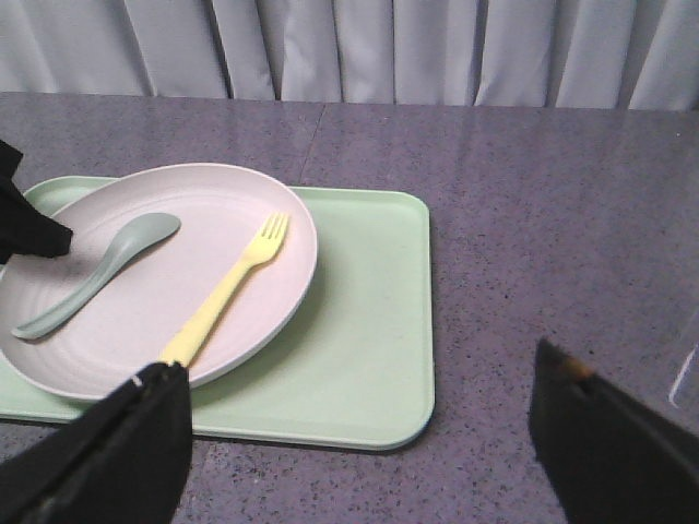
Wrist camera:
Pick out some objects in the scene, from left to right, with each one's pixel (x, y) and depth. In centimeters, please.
- gray-green spoon: [144, 230], 45.4 cm
- yellow fork: [186, 344], 36.7 cm
- light green tray: [353, 366], 35.5 cm
- gray curtain: [595, 54], 65.3 cm

